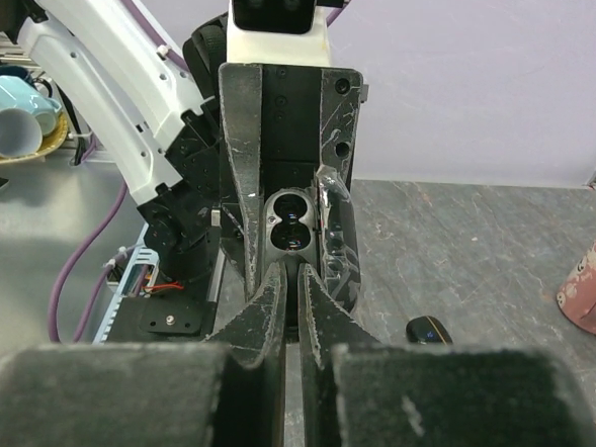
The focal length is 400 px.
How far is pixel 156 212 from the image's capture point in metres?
0.422

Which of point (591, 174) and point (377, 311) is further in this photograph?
point (591, 174)

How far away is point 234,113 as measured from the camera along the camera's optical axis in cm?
19.3

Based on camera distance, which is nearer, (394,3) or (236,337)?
(236,337)

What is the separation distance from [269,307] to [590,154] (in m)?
0.899

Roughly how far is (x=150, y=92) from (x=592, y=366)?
0.554 m

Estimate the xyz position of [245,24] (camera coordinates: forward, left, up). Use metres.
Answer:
(0.206, 0.028, 0.105)

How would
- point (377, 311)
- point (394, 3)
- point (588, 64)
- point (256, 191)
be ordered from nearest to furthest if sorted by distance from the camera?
point (256, 191), point (377, 311), point (394, 3), point (588, 64)

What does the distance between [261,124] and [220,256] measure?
374 mm

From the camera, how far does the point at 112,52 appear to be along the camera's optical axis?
0.331 m

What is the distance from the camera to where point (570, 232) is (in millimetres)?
634

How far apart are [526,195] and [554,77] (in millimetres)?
206

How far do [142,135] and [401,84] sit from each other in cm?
46.3

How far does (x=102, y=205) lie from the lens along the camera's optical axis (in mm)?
622

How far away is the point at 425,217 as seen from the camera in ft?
2.116

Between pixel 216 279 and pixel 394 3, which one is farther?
pixel 394 3

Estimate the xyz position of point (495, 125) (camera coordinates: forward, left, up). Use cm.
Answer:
(72.9, -36.8, 18.2)

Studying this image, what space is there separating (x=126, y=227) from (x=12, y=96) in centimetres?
35.3

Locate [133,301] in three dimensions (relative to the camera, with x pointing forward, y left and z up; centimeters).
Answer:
(48.4, 20.2, -9.6)

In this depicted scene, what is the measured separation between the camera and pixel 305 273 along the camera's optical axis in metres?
0.132

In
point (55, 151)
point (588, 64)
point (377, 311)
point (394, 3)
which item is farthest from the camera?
point (55, 151)

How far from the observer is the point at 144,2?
59.4 centimetres

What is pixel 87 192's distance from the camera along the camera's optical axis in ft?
2.114
